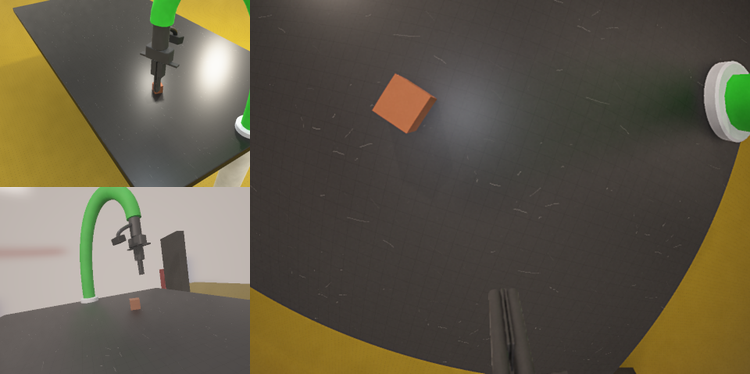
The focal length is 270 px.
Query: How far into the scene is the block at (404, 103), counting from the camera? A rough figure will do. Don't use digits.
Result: Eighteen centimetres
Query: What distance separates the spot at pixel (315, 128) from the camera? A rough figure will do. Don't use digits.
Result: Twenty-one centimetres
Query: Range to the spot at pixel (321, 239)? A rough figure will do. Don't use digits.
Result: Twenty-three centimetres
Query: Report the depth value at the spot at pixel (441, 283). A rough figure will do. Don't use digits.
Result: Twenty-six centimetres
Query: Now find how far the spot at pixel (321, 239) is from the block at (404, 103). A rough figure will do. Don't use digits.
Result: Seventeen centimetres
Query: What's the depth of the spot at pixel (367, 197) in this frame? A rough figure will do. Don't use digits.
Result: Twenty-three centimetres
